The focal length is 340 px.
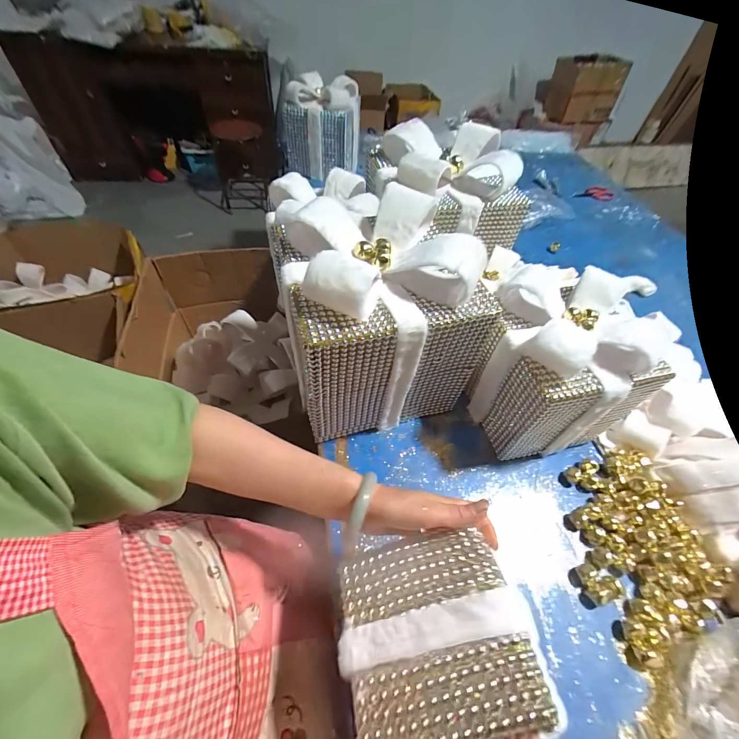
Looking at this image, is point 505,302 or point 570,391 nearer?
point 570,391

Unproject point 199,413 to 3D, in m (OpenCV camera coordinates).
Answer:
(-0.178, 0.046, 0.359)

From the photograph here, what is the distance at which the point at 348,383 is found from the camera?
0.47 m

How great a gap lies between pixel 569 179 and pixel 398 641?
1.34 meters

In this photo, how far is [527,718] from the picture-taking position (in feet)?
0.80

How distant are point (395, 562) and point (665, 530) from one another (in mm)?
423

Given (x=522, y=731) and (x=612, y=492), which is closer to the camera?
(x=522, y=731)

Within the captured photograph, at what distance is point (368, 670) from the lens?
0.964 ft

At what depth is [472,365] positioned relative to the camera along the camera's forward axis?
53.1 centimetres

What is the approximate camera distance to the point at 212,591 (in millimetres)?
372

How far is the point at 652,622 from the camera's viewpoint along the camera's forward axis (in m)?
0.45

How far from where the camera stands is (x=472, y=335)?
1.526 feet

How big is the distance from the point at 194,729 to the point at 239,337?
96.1cm

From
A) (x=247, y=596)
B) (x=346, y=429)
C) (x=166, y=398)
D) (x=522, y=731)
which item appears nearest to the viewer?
(x=522, y=731)

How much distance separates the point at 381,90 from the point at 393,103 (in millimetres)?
106

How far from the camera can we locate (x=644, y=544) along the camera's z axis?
0.49 m

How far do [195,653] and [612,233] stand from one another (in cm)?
126.7

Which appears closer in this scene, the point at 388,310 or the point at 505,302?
the point at 388,310

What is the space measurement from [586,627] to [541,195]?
1.05 meters

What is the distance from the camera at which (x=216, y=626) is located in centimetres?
34.5

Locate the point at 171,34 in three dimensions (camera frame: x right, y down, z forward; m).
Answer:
(-0.956, -1.623, 1.660)

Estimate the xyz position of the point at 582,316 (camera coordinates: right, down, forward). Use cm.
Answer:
(30.0, -7.5, 48.4)

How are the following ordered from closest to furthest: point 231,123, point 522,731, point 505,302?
point 522,731, point 505,302, point 231,123
